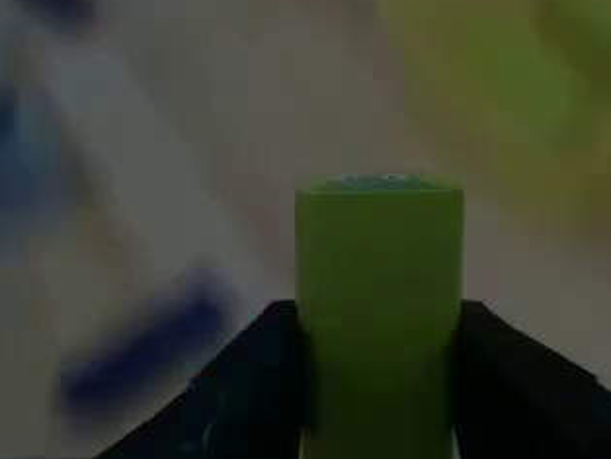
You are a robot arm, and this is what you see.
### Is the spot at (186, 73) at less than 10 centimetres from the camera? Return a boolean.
False

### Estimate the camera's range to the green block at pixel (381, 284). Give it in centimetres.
9.1 centimetres, roughly.

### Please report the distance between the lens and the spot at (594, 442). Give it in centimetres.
That's 6.1 centimetres.

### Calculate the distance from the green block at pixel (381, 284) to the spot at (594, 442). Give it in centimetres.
Straight line: 3.6 centimetres.

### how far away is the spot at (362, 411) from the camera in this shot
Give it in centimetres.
I'd say 9.4 centimetres.

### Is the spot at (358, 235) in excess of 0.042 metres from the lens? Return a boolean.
True

